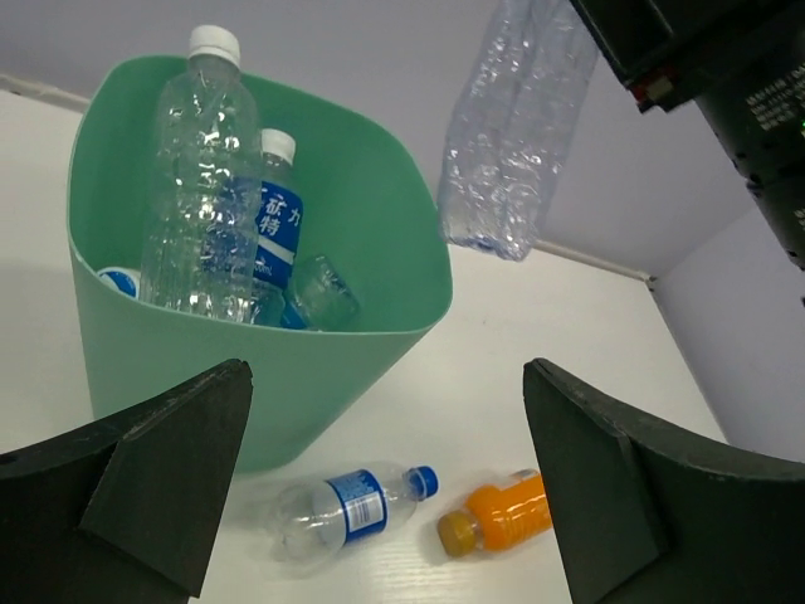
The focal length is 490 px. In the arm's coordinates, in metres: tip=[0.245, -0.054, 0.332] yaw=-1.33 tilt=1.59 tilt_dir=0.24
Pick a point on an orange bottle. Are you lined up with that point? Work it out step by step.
Orange bottle: pixel (501, 515)
Where the gripper would land, going straight down: (212, 577)
Error right in the image ≈ 0.243 m
Error up in the image ≈ 0.064 m
Image right, in the arm's axes = (cos(yaw), sin(yaw)) = (cos(-1.33), sin(-1.33)) = (0.238, -0.971)
Image up, in the arm's axes = (-sin(yaw), cos(yaw)) = (0.971, 0.238)
Move = error right × image right + error up × image up = 0.243 × (0.238, -0.971) + 0.064 × (0.971, 0.238) = (0.120, -0.221) m
New position = tip + move = (0.245, -0.054) + (0.120, -0.221) = (0.365, -0.275) m
Distance to move = √(0.120² + (-0.221)²) = 0.251 m
Lined up (within 0.02 m)? 0.251 ≥ 0.02, so no
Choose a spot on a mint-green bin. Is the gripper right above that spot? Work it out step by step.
Mint-green bin: pixel (370, 213)
Where the gripper would land, going straight down: (212, 577)
Error right in the image ≈ 0.036 m
Error up in the image ≈ 0.227 m
Image right, in the arm's axes = (cos(yaw), sin(yaw)) = (cos(-1.33), sin(-1.33)) = (0.238, -0.971)
Image up, in the arm's axes = (-sin(yaw), cos(yaw)) = (0.971, 0.238)
Move = error right × image right + error up × image up = 0.036 × (0.238, -0.971) + 0.227 × (0.971, 0.238) = (0.229, 0.019) m
New position = tip + move = (0.245, -0.054) + (0.229, 0.019) = (0.474, -0.035) m
Distance to move = √(0.229² + 0.019²) = 0.230 m
Lined up (within 0.02 m)? 0.230 ≥ 0.02, so no
